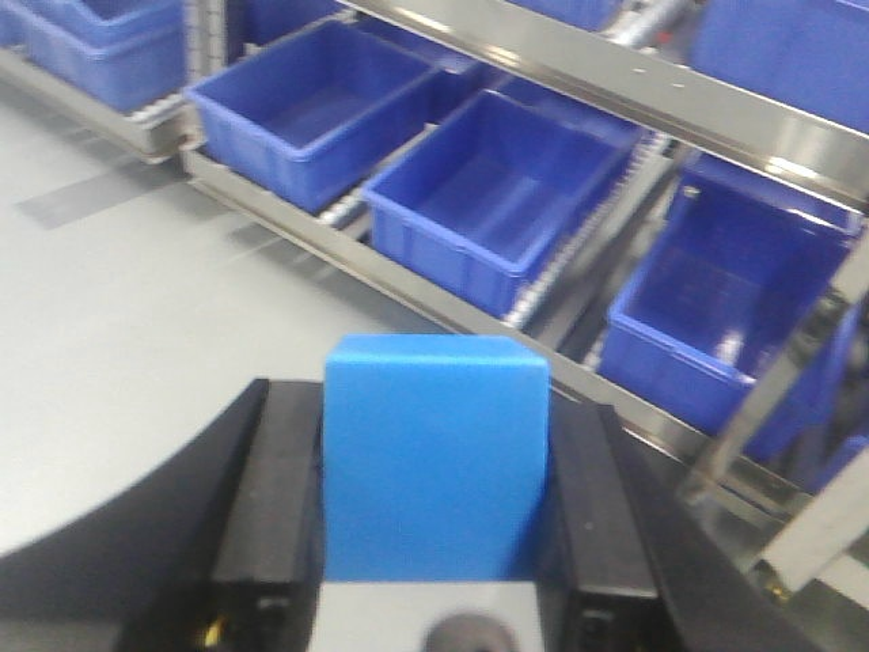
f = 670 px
width of the blue block at 436,424 (centimeters)? Answer in a sentence.
=> The width of the blue block at 436,424 is 3.6 cm.
How much distance separates the camera from the large dark-blue bin at 306,114 (centimeters)? Answer in a sentence.
=> The large dark-blue bin at 306,114 lies at roughly 165.3 cm from the camera.
How much distance separates the camera from the blue block at 436,424 (centimeters)? Answer in a sentence.
=> Seen from the camera, the blue block at 436,424 lies at a depth of 10.6 cm.
